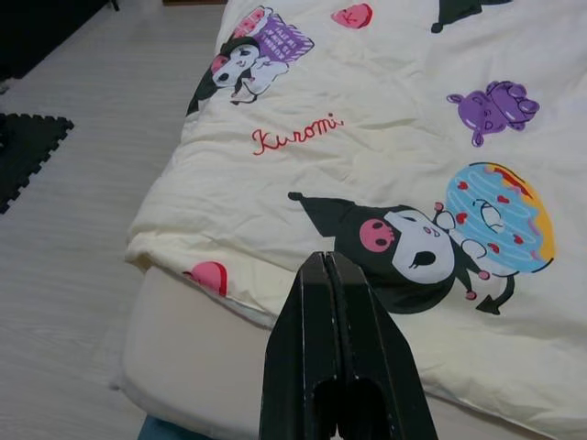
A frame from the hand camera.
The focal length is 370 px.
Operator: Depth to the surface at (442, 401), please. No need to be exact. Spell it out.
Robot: three hundred sixty-three millimetres
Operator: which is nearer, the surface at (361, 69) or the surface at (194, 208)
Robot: the surface at (194, 208)
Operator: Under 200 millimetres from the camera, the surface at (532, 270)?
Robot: no
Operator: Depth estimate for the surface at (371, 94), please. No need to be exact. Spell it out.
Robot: five hundred thirty-one millimetres
